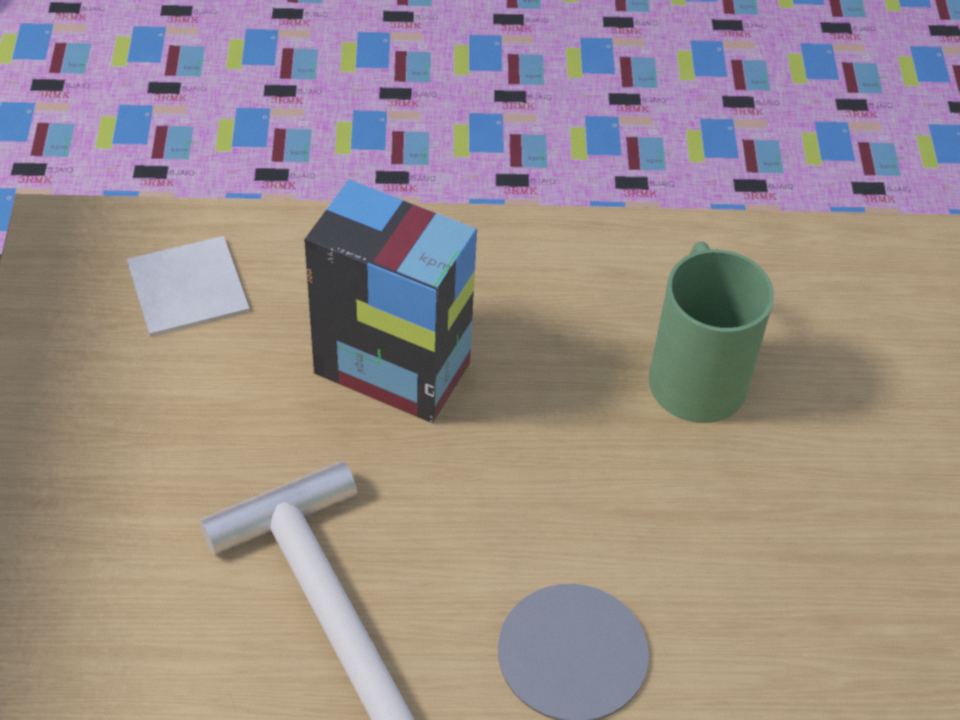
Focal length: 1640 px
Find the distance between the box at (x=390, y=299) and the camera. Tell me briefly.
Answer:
About 114 cm.
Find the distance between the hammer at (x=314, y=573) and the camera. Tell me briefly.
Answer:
About 112 cm.
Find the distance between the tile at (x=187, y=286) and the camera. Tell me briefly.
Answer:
About 130 cm.
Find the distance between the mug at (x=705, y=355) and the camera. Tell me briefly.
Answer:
About 118 cm.
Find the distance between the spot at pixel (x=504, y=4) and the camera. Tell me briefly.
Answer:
About 267 cm.
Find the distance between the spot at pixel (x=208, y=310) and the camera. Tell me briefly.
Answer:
About 128 cm.
